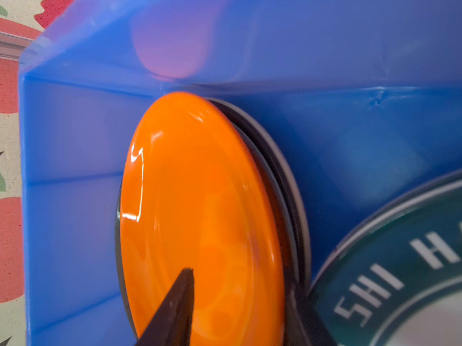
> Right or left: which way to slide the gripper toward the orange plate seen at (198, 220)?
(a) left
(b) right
a
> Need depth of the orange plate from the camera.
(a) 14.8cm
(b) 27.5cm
a
